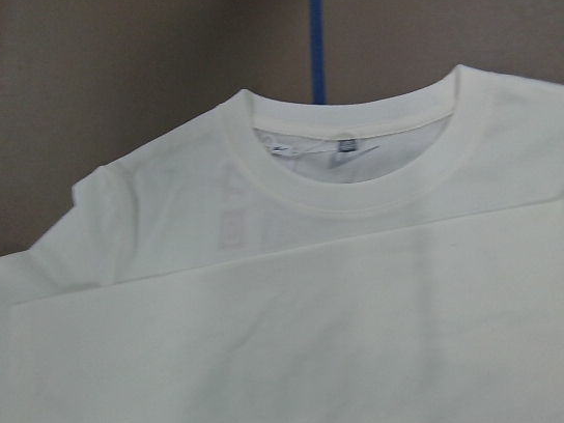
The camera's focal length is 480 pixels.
What is the depth value of the surface at <132, 393>? Use inches.
14.1
What is the depth value of the surface at <46, 44>? Use inches.
17.6
What is the depth value of the surface at <344, 328>? Use inches.
13.1
What is the depth value of the surface at <232, 202>? Use inches.
14.6
What is the depth value of the surface at <118, 362>? Use inches.
14.4
What is the depth value of the surface at <467, 83>? Use inches.
13.6
Please tell me the depth of the surface at <25, 167> as seen from the camera. Use inches.
16.8
